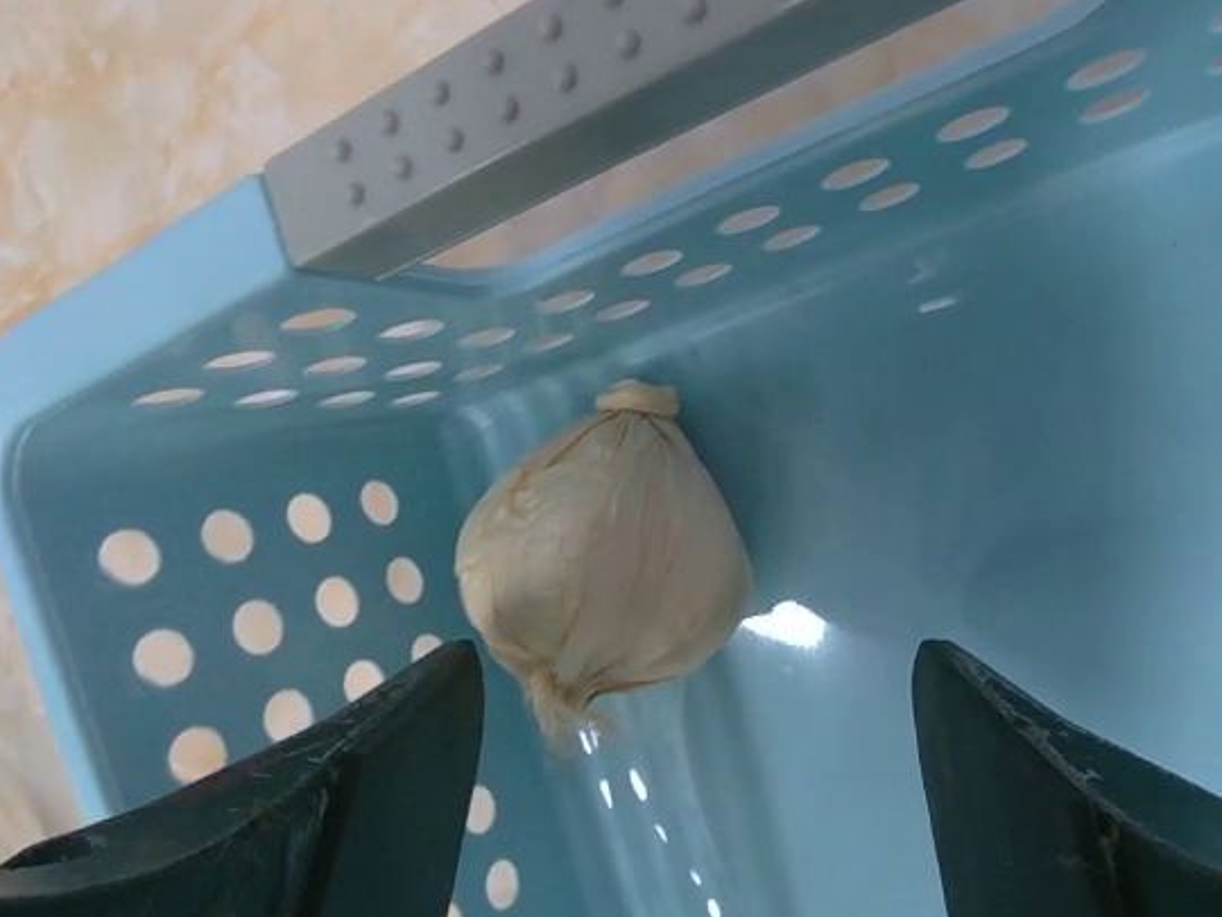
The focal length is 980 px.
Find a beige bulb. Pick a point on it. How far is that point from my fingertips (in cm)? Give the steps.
Where the fingertips would meet: pixel (698, 660), depth ≈ 14.9 cm
Beige bulb: pixel (603, 562), depth ≈ 14.5 cm
Ahead = object depth - fingertip depth = 14.5 - 14.9 = -0.4 cm
Right of the fingertips ≈ -1.4 cm
Down from the fingertips ≈ -1.5 cm
Distance = √(ahead² + right² + down²) = √((-0.4)² + (-1.4)² + (-1.5)²) = 2.1 cm
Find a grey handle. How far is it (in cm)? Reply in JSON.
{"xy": [603, 100], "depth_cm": 7.8}
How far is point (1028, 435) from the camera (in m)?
0.15
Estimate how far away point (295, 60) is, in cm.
19.6
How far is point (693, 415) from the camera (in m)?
0.17
